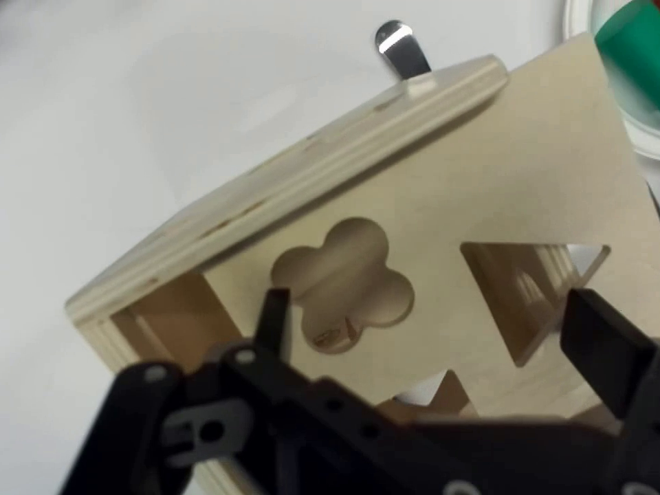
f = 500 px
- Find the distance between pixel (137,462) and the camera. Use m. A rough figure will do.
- Roughly 0.08m.
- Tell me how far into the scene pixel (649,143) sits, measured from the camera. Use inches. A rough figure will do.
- Roughly 11in from the viewpoint.
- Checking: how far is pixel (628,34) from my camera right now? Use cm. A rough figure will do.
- That's 25cm.
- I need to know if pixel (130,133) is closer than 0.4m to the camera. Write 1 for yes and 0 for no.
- 1
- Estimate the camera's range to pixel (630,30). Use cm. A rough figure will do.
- 25cm, roughly.
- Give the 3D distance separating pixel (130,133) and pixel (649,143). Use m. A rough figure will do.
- Close to 0.28m.
